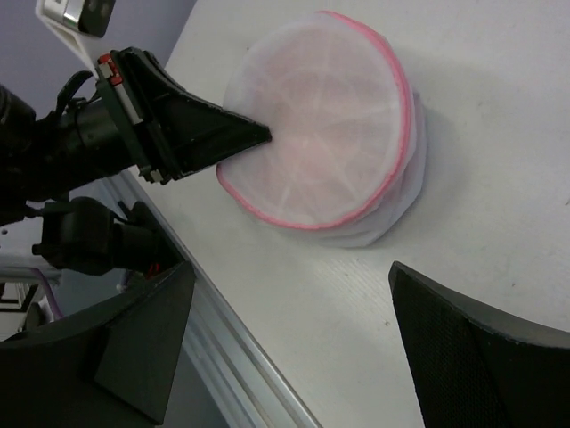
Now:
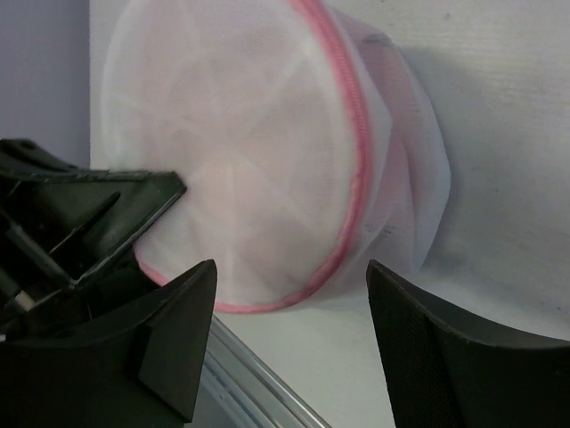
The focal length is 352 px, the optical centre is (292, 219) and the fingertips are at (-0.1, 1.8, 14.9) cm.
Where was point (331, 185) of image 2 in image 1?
[374, 175]
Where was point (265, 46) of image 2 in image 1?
[368, 89]
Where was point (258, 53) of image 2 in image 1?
[361, 90]
